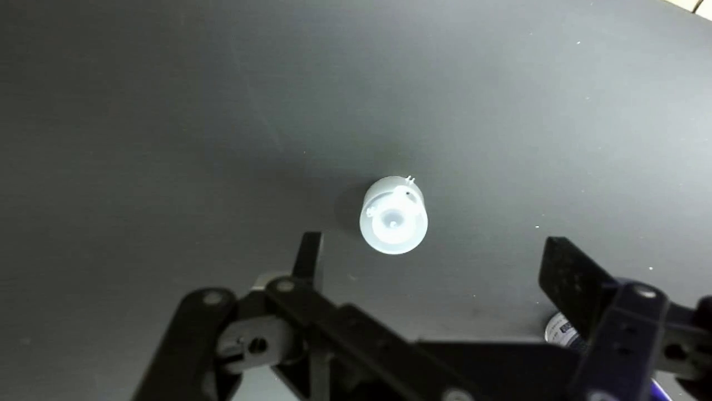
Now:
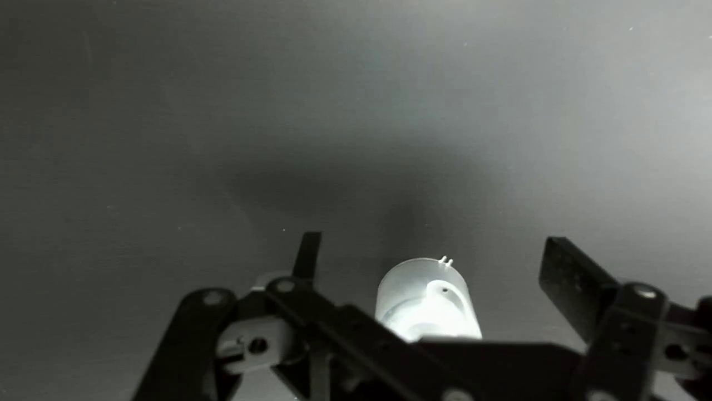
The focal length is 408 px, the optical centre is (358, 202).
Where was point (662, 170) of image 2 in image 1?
[548, 125]
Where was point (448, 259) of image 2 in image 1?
[412, 178]
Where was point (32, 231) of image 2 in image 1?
[127, 144]
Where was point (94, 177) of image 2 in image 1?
[176, 108]
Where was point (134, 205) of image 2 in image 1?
[202, 129]
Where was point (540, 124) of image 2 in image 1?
[474, 90]
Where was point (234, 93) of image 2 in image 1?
[279, 56]
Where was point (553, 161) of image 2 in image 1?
[481, 115]
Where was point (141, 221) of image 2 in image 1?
[206, 141]
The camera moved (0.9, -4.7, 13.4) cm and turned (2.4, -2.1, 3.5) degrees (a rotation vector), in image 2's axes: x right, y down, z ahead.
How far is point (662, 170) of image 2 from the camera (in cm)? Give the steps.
Same point in image 1: (548, 125)
Lens distortion: small
Corrected for the turn = (548, 125) rotated by (-2.4, 2.1, -3.5) degrees = (560, 129)
Disparity in x = 560 − 662 = -102 px
Pixels from centre = 560 − 358 = 202 px
Depth = (focal length × move right − pixels from centre × move ahead) ÷ disparity = (408 × 0.9 − 202 × 13.4) ÷ (-102) = (367.2 − 2706.8) ÷ (-102) = -2339.6 ÷ (-102) = 22.9 cm
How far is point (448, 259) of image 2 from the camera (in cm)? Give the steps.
Same point in image 1: (412, 178)
Lens distortion: small
Corrected for the turn = (412, 178) rotated by (-2.4, 2.1, -3.5) degrees = (426, 191)
Disparity in y = 191 − 259 = -68 px
Pixels from centre = 191 − 202 = -11 px
Depth = (focal length × move down − pixels from centre × move ahead) ÷ disparity = (408 × (-4.7) − (-11) × 13.4) ÷ (-68) = (-1917.6 − (-147.4)) ÷ (-68) = -1770.2 ÷ (-68) = 26.0 cm
